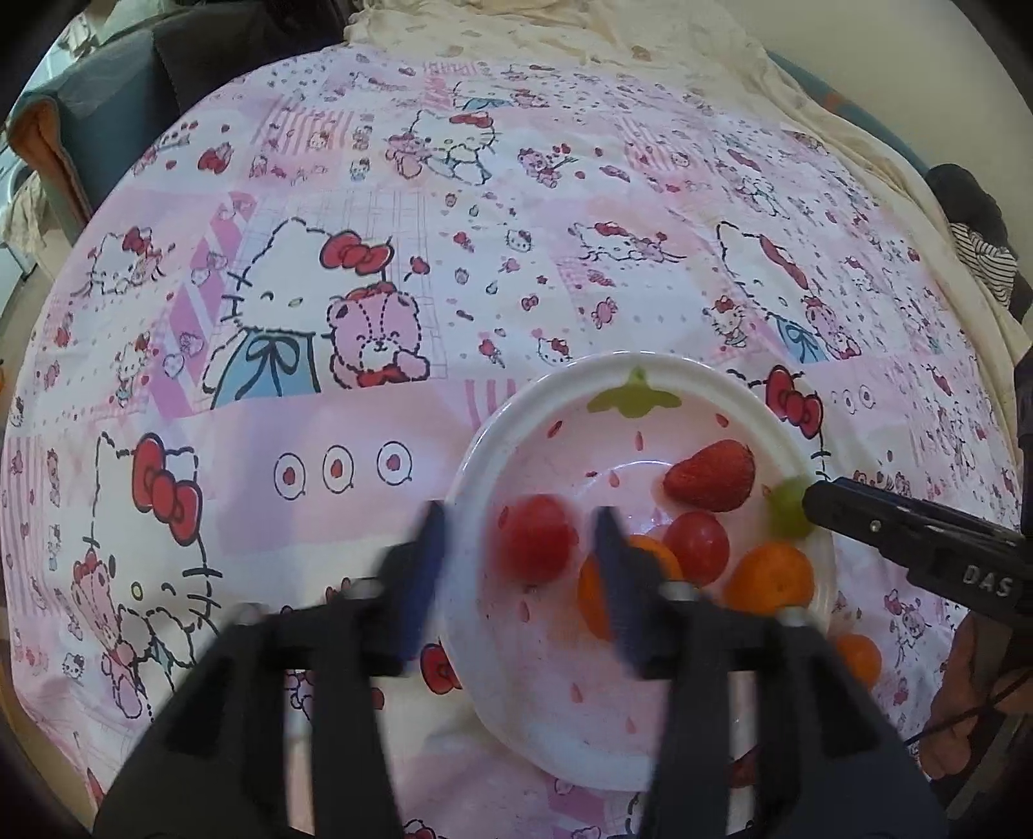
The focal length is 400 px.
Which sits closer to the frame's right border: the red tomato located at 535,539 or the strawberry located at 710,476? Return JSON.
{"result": "the strawberry"}
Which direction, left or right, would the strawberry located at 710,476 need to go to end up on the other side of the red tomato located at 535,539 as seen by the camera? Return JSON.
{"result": "left"}
